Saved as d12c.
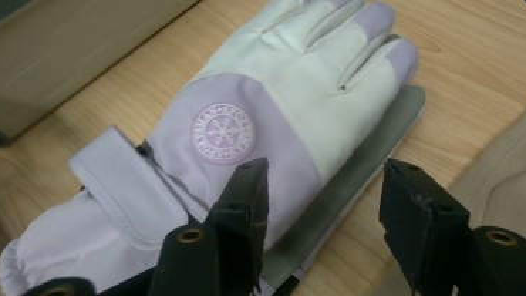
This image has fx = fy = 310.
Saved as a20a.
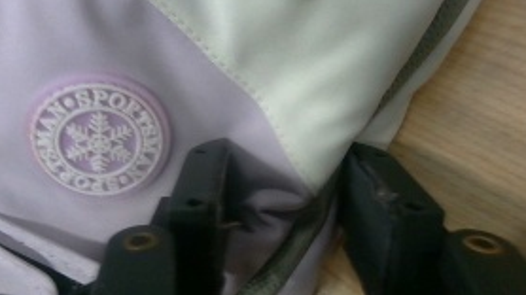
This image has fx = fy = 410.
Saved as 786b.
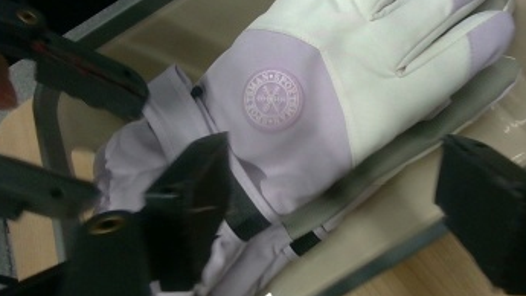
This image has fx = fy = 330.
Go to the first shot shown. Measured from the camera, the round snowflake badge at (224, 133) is 141 mm away.
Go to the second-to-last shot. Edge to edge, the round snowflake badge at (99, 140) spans 36 mm.
